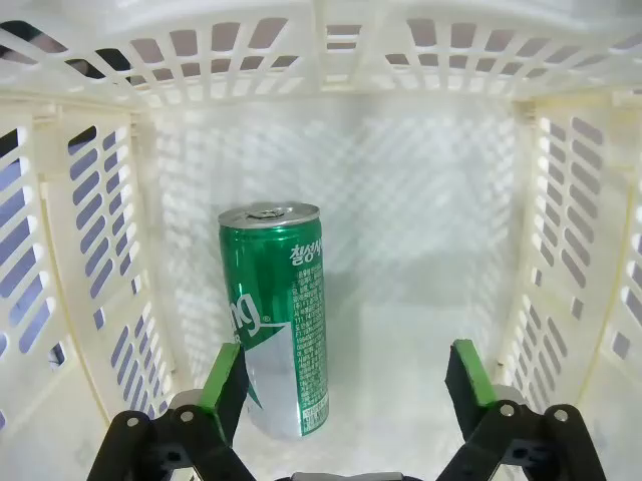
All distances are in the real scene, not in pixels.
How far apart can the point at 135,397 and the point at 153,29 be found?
0.185m

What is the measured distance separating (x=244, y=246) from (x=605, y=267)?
0.162 meters

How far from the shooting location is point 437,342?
229 mm

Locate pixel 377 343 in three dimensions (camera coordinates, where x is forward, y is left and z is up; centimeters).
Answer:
(23.0, -3.8, -6.3)

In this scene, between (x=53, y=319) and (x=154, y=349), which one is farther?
(x=154, y=349)

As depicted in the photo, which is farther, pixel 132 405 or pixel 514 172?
pixel 514 172

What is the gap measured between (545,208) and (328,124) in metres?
0.131

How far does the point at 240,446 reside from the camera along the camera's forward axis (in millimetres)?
262

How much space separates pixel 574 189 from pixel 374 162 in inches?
4.27

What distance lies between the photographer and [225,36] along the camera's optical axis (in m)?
0.083

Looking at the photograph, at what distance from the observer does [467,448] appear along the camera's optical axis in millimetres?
75

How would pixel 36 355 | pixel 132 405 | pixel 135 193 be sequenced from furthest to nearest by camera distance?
pixel 135 193 → pixel 132 405 → pixel 36 355

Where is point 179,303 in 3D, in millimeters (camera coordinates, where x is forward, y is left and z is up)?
(223, 92, -37)

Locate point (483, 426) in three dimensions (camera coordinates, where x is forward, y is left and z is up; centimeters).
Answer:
(8.4, -4.4, -4.9)

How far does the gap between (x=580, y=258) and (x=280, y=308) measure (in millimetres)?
148

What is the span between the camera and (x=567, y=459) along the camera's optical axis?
0.208 ft

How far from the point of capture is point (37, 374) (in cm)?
10.3

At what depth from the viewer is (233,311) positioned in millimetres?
173

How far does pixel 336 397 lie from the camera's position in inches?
9.62

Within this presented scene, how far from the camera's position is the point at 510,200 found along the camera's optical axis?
200 millimetres

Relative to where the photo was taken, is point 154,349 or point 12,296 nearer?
point 12,296

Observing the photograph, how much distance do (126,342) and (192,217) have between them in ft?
0.267

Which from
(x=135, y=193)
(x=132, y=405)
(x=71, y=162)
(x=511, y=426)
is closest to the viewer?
(x=511, y=426)
